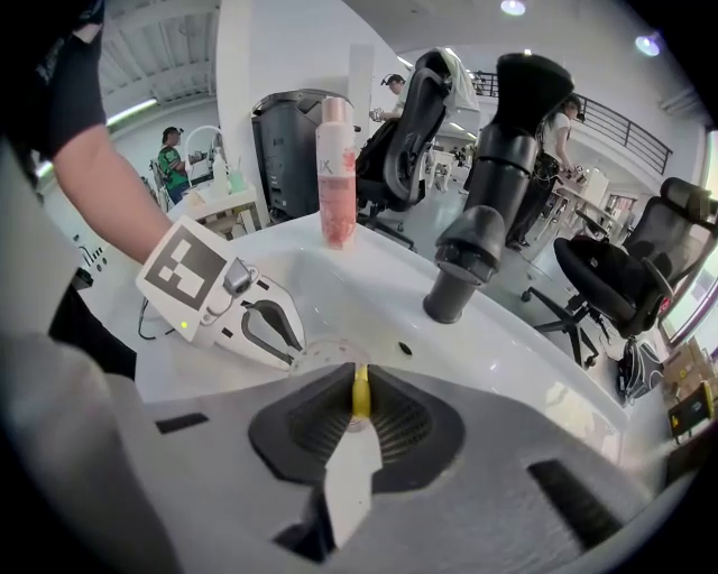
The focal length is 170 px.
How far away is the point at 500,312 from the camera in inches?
7.06

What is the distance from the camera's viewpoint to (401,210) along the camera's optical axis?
929mm

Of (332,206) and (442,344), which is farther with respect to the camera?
(332,206)

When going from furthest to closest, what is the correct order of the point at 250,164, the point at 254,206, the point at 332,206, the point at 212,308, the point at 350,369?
the point at 250,164, the point at 254,206, the point at 332,206, the point at 212,308, the point at 350,369

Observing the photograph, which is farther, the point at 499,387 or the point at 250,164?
the point at 250,164

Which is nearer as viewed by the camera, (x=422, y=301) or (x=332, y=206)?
(x=422, y=301)

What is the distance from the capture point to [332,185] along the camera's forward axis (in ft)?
0.68

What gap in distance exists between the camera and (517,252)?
1326 millimetres

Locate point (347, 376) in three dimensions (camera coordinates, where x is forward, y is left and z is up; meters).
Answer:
(0.096, 0.010, -0.060)

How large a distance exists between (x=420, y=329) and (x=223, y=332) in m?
0.21

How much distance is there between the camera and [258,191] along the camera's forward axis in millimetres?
1251

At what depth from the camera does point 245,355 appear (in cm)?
15.4

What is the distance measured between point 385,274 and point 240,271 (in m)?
0.17

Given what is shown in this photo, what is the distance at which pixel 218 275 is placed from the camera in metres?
0.12

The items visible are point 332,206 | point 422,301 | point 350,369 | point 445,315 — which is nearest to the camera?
point 350,369

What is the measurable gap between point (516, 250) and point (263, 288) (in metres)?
2.09

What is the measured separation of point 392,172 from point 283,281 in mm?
736

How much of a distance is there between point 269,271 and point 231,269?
138 mm

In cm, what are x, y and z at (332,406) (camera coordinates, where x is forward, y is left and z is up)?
(7.5, 1.6, -6.7)

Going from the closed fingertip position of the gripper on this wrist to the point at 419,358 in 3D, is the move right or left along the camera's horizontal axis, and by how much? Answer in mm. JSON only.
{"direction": "right", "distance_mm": 67}

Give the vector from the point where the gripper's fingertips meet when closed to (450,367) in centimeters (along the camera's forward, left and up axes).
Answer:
(3.6, -9.2, -3.2)

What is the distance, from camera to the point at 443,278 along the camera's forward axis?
0.514 feet

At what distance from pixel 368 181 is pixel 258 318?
0.89 metres

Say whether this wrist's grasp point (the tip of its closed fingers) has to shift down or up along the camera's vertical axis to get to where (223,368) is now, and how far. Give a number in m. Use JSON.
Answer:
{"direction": "down", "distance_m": 0.080}

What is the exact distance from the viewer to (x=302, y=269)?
28.3 cm

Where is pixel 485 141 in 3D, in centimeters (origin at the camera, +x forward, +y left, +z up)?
(8.2, -8.6, 9.7)

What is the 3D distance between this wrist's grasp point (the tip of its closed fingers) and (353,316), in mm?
125
